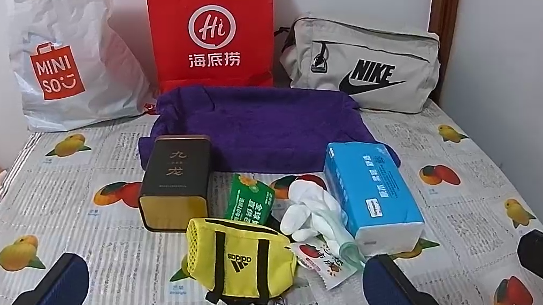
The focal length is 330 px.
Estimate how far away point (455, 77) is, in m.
0.70
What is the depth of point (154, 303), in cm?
31.0
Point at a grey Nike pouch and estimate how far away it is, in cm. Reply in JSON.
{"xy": [360, 64], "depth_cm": 58.6}
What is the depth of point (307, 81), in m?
0.63
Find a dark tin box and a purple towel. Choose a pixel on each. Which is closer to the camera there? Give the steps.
Dark tin box: pixel (175, 181), depth ≈ 37.1 cm
Purple towel: pixel (259, 127), depth ≈ 56.7 cm
Compare the depths: 37.1 < 56.7
Answer: dark tin box
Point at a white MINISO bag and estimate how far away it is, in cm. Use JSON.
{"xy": [61, 42], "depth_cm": 45.4}
